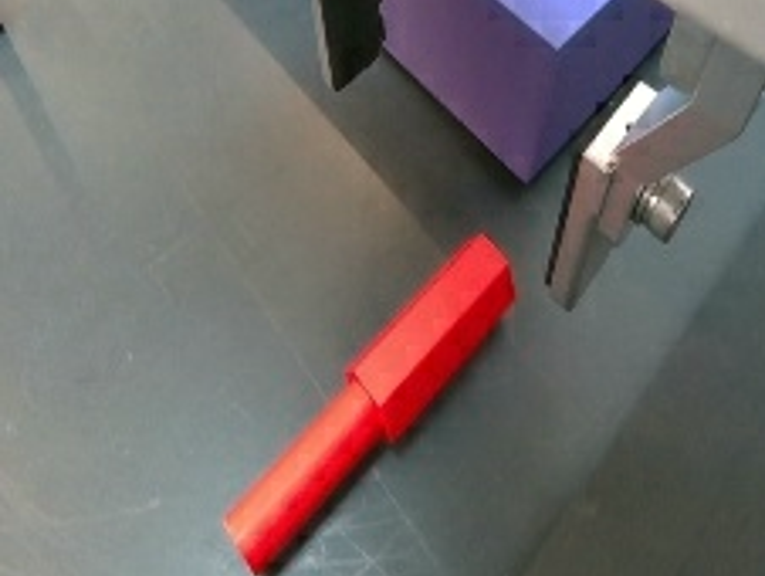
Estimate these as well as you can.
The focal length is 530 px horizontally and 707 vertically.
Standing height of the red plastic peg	20 millimetres
